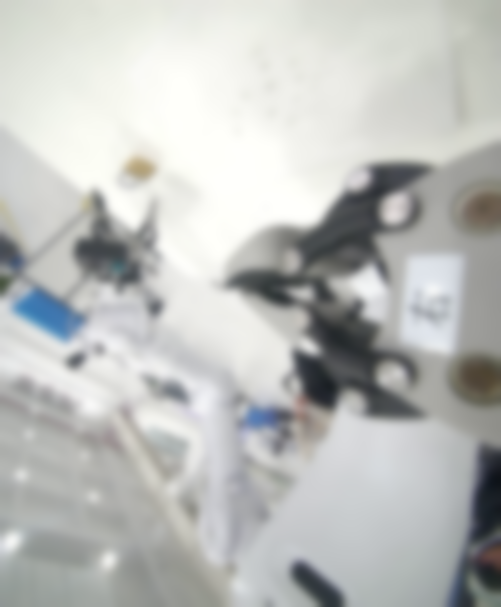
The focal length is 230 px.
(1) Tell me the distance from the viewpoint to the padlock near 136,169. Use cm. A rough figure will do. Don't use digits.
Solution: Thirty-seven centimetres.
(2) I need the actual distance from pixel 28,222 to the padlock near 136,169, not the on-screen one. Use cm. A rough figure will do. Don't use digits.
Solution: Four hundred forty-one centimetres.
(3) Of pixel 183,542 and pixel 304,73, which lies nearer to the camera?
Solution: Pixel 304,73.
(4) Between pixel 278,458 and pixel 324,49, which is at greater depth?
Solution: Pixel 278,458.
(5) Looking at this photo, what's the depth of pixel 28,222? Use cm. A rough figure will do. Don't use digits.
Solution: Three hundred thirty-seven centimetres.
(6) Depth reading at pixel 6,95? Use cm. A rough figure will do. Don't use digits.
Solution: Thirty-seven centimetres.
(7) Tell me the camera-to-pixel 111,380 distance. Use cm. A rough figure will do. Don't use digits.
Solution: Five hundred fifty-six centimetres.
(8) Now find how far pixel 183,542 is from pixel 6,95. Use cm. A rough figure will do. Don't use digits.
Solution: Five hundred fifty-two centimetres.
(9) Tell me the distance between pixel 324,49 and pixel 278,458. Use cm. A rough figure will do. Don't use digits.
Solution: Five hundred fifty-four centimetres.
